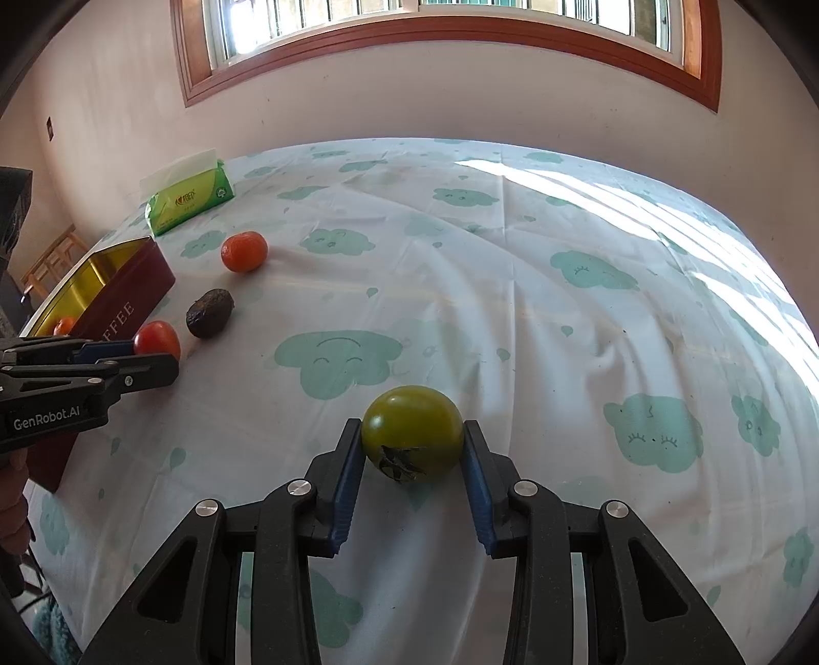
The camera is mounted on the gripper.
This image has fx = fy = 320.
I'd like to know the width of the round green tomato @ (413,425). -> 3.5 centimeters.
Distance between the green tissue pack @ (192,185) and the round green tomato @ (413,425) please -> 43.4 centimeters.
